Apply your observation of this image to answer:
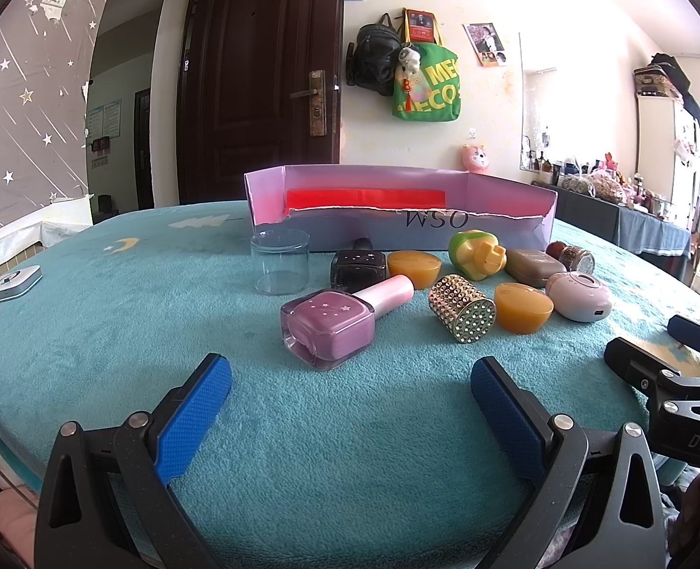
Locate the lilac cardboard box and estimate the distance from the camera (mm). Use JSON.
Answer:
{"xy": [399, 212], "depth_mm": 228}

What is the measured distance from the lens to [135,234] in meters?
0.32

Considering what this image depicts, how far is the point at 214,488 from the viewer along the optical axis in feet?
0.21

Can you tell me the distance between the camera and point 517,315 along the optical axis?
0.441 ft

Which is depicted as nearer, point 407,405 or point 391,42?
point 407,405

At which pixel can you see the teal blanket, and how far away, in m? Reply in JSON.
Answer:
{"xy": [115, 342], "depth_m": 0.121}

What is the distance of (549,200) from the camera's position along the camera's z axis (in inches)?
10.34

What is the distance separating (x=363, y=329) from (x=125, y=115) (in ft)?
15.02

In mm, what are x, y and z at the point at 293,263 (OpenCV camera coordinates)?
(-35, -13, 175)

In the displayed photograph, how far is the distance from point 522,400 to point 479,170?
1.45 meters

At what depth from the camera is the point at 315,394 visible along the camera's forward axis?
0.11 metres

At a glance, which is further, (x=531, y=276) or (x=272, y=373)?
(x=531, y=276)

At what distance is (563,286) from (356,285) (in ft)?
0.44

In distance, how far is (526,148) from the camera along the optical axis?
1.30 meters

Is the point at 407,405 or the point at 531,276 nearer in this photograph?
the point at 407,405

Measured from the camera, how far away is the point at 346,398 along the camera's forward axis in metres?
0.10

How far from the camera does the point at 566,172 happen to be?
4.121ft

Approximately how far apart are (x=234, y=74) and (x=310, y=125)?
1.487ft

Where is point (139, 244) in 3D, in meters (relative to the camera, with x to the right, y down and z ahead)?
(-0.253, -0.046, 0.282)
